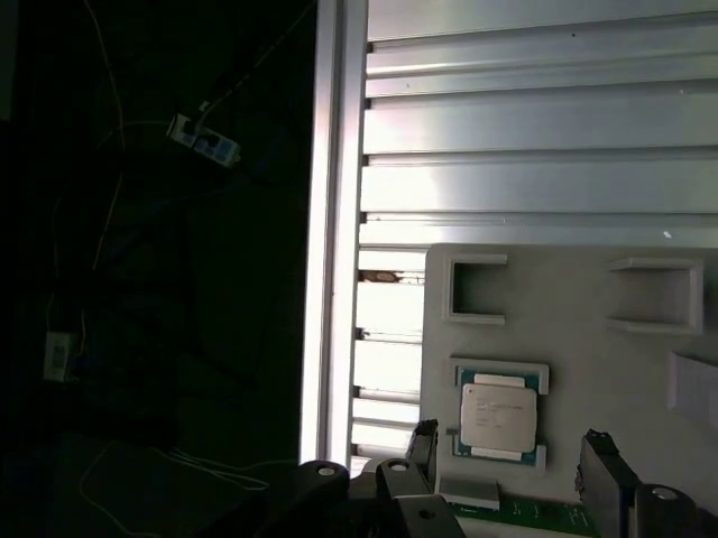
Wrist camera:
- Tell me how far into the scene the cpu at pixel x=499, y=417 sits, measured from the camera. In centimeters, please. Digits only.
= 26
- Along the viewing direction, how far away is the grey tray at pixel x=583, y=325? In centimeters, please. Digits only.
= 26
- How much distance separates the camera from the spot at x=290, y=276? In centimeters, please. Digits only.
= 118
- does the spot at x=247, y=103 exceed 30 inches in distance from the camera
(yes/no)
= yes
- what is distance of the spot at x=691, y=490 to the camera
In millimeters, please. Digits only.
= 249
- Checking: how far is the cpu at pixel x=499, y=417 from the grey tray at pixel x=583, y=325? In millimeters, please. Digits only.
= 74
